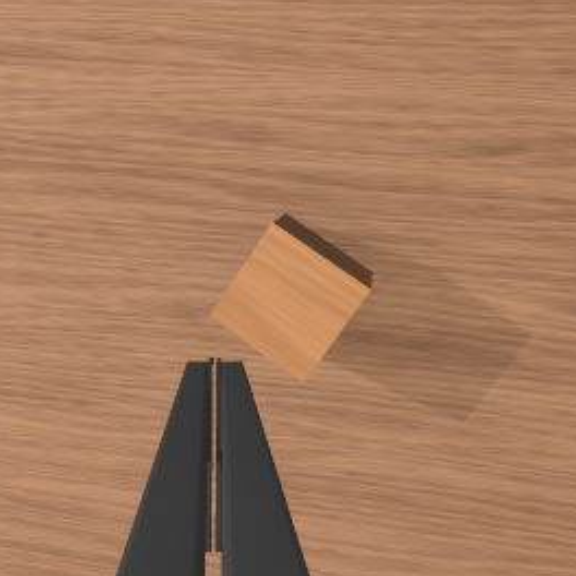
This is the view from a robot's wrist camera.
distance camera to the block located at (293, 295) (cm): 26.3
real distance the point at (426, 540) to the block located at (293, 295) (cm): 11.3
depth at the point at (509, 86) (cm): 28.2
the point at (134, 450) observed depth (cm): 31.9
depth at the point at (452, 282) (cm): 29.4
